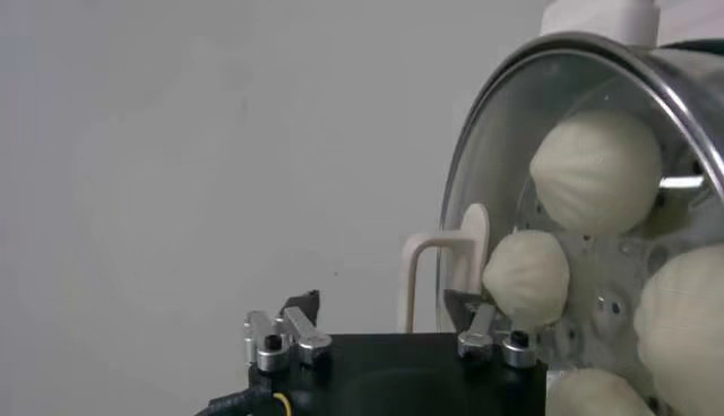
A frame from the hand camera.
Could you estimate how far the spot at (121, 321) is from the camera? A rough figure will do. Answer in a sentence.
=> From where the picture was taken, the spot at (121, 321) is about 52 centimetres away.
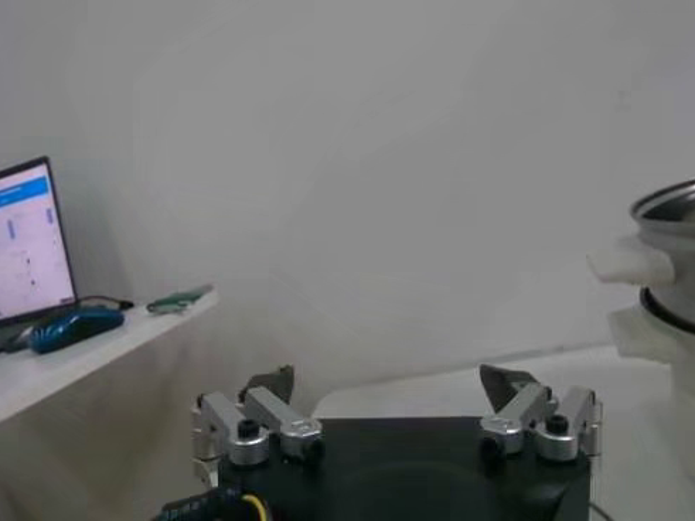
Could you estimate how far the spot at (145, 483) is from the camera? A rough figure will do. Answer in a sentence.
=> From where the picture was taken, the spot at (145, 483) is about 90 centimetres away.
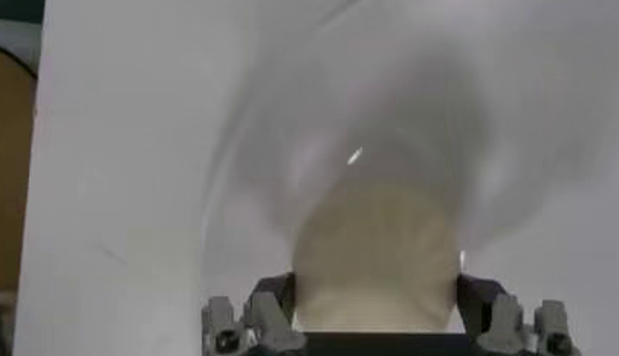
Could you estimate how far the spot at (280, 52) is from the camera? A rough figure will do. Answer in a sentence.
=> From where the picture was taken, the spot at (280, 52) is about 25 centimetres away.
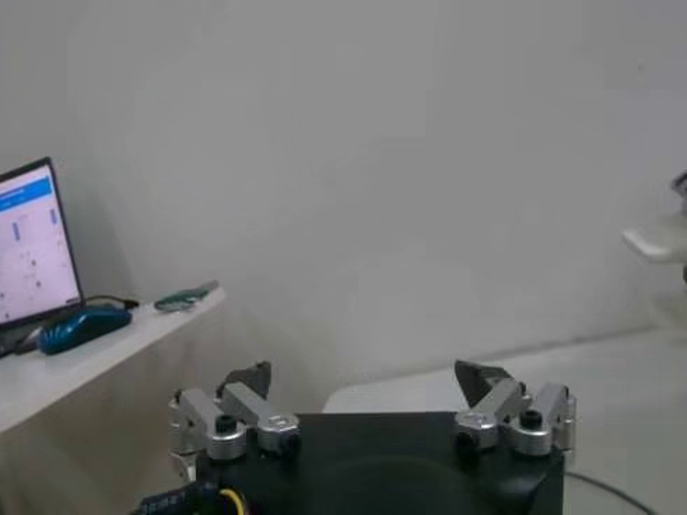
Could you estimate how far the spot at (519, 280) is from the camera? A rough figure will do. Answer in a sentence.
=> From where the picture was taken, the spot at (519, 280) is about 64 centimetres away.
